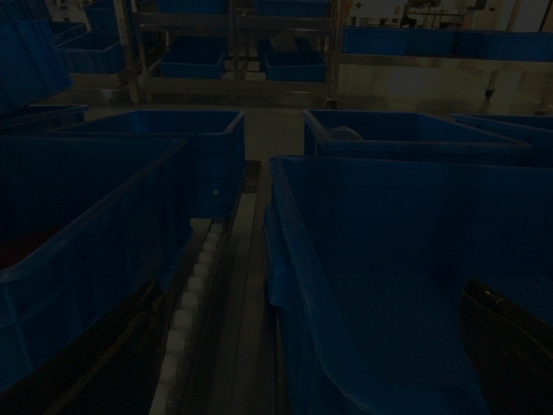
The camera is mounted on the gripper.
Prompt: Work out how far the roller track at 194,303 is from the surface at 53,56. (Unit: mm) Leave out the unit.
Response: 832

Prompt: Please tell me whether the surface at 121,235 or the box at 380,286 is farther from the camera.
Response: box at 380,286

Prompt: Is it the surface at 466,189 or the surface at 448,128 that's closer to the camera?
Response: surface at 466,189

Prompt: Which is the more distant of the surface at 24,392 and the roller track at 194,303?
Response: roller track at 194,303

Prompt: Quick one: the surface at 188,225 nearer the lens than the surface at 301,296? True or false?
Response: false

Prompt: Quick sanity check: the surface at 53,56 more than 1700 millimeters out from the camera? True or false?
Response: false

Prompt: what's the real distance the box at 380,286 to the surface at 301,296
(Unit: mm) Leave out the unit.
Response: 312

